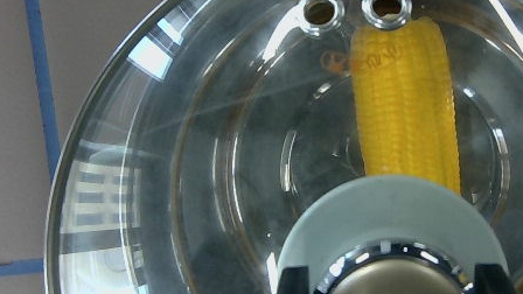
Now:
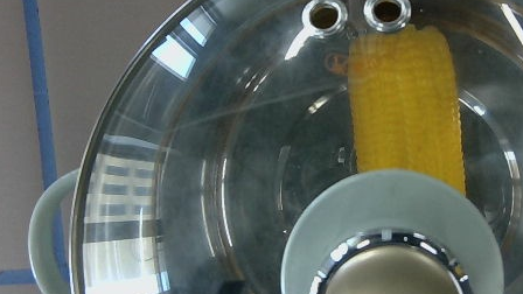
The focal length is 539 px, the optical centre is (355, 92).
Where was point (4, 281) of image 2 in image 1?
[13, 271]
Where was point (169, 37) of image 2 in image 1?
moved
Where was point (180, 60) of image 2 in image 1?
moved
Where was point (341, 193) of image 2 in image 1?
moved
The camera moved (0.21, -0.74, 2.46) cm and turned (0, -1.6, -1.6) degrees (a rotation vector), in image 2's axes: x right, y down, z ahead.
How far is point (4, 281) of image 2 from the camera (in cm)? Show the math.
Match in image 1: (13, 271)
Lens distortion: small
Corrected for the turn = (13, 271) rotated by (0, 1.6, 1.6) degrees = (29, 259)
Parallax in x = 29 - 4 = 25 px
Pixels from centre = 29 - 355 = -326 px
Depth = (focal length · move right - pixels from centre · move ahead) / parallax = (539 · 0.21 - (-326) · 2.46) / 25 = (113.19 - (-801.96)) / 25 = 915.15 / 25 = 36.6 cm
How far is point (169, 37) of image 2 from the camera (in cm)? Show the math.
Match in image 1: it moved, so can't triangulate
Depth by eye ≈ 20.3 cm
